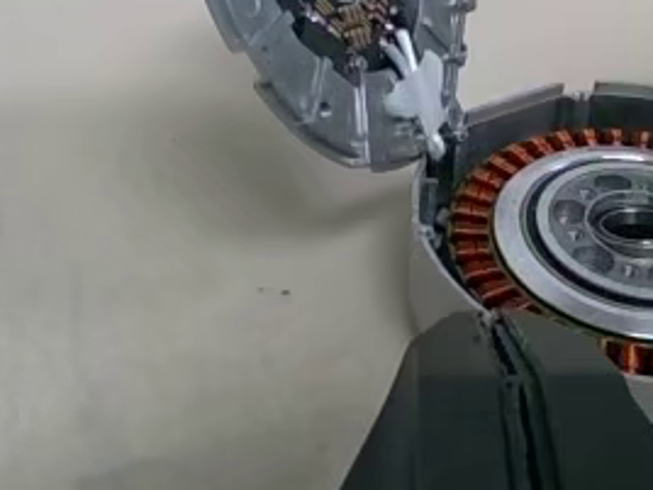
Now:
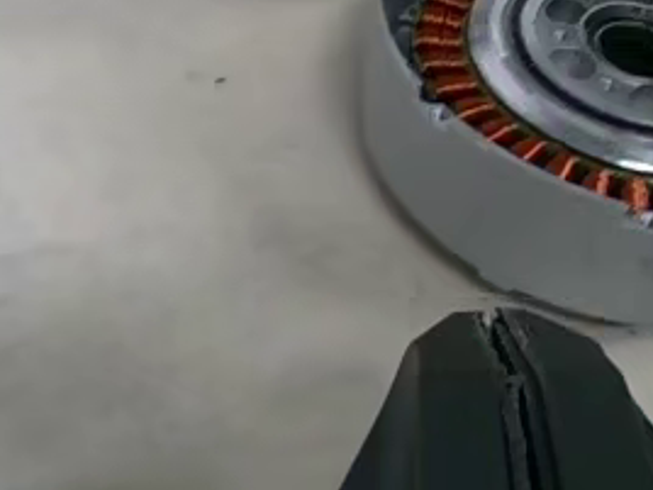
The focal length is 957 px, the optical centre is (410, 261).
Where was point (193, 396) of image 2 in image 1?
out of view
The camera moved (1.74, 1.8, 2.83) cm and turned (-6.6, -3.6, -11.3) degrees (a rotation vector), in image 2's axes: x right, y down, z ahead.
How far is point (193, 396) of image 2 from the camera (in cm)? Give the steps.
Same point in image 1: out of view, so can't triangulate
Depth by eye ~ 13.5 cm
